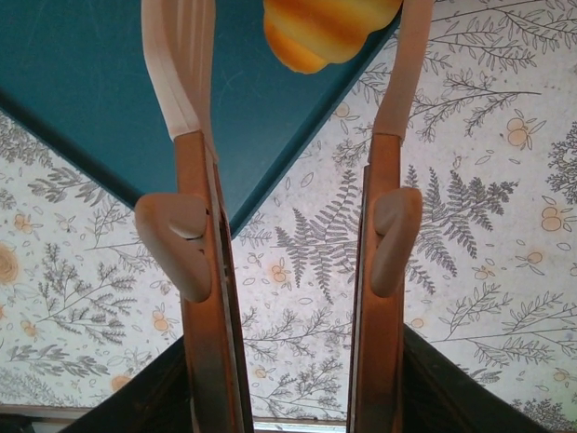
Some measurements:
Point to a teal tray, then give the depth in millimeters. Answer "unknown" if you can't see it.
(84, 87), 243 mm
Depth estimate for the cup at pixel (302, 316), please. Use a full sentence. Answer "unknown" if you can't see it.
unknown
Which sits closer to the camera, the spot at (96, 115) or the spot at (509, 62), in this frame? Use a full sentence.
Of the spot at (96, 115) and the spot at (509, 62), the lower depth value goes to the spot at (509, 62).
Which has the larger distance to the camera, the spot at (480, 250) or the spot at (163, 96)? Use a full sentence.
Out of the spot at (480, 250) and the spot at (163, 96), the one further from the camera is the spot at (480, 250).
